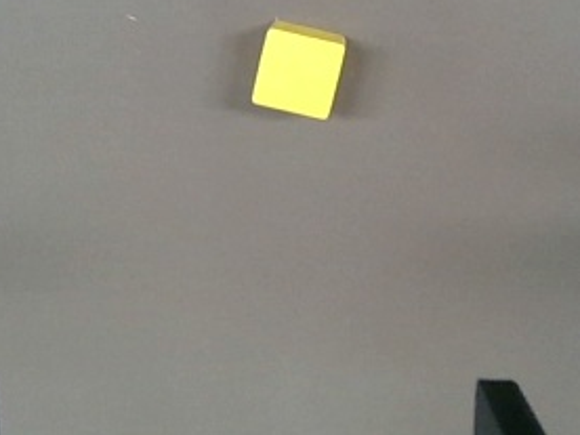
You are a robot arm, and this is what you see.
(1) Give me the width of the block, please. Measure in centimeters.
Solution: 5.1 cm
